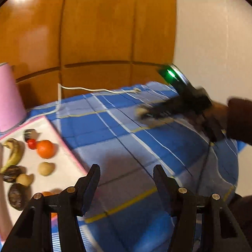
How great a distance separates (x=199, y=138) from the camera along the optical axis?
0.294 m

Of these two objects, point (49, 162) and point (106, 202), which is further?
point (49, 162)

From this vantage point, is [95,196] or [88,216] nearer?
[88,216]

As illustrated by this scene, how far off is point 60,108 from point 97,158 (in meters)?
0.307

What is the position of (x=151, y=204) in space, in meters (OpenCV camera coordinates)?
(0.037, 0.116, 0.147)

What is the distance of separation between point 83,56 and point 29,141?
45.6 centimetres

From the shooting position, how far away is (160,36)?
2.020 ft

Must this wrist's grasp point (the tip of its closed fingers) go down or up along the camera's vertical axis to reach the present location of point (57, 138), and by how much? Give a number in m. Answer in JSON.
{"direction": "up", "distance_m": 0.021}

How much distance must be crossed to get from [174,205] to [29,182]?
0.217m

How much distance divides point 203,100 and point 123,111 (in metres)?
0.269

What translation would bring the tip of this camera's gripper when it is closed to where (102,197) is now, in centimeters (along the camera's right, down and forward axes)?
(-3.5, 6.0, 2.4)

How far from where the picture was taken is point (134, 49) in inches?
23.14

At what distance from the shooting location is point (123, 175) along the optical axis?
190mm

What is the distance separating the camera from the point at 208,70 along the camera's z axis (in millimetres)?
584

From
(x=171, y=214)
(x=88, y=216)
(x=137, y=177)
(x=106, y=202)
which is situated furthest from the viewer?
(x=137, y=177)

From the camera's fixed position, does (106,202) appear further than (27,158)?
No

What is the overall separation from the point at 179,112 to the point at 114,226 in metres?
0.232

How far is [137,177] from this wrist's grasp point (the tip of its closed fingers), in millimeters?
76

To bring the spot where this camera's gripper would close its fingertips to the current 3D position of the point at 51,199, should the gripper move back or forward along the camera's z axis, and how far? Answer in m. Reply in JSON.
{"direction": "back", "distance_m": 0.066}

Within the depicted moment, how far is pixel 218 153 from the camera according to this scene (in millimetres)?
262

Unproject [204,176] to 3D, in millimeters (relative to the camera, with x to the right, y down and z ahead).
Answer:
(176, 109, 209)

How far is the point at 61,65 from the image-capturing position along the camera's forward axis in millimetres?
443

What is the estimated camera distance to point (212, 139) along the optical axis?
23.9cm

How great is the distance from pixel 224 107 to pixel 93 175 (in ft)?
0.934

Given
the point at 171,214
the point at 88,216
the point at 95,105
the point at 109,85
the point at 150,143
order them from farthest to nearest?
the point at 109,85, the point at 95,105, the point at 150,143, the point at 88,216, the point at 171,214

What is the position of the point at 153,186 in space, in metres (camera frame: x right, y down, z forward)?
(0.046, 0.098, 0.173)

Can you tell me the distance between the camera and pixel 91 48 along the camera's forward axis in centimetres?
47.5
